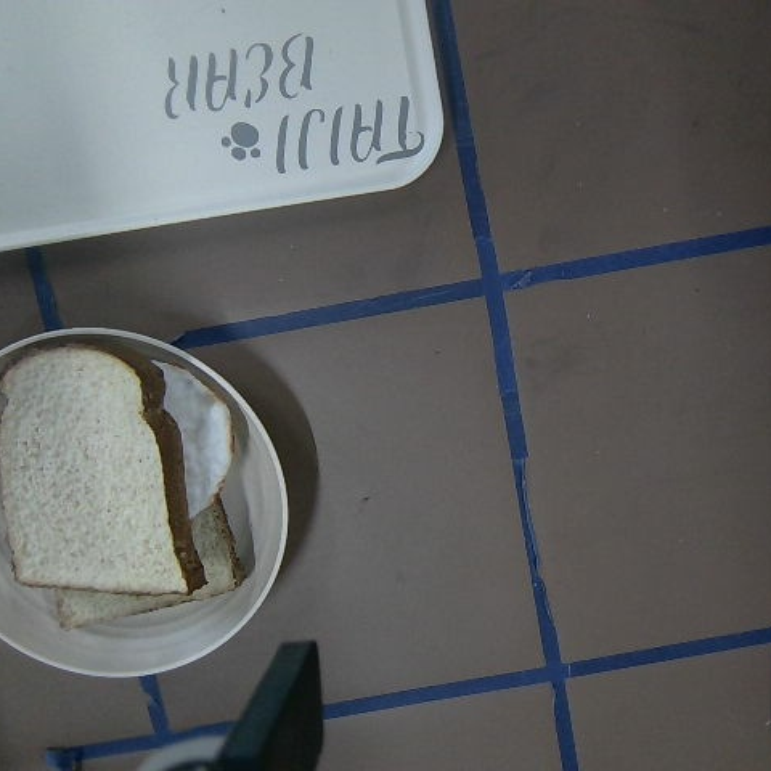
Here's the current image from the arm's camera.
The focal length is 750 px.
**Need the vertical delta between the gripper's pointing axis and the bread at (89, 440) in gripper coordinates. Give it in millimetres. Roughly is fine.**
4 mm up

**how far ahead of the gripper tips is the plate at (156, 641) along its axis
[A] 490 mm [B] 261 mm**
B

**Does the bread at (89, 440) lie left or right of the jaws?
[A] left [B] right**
A

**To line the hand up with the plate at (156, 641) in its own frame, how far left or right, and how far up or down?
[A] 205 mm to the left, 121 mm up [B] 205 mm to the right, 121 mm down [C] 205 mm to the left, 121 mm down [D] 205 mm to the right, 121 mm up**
C

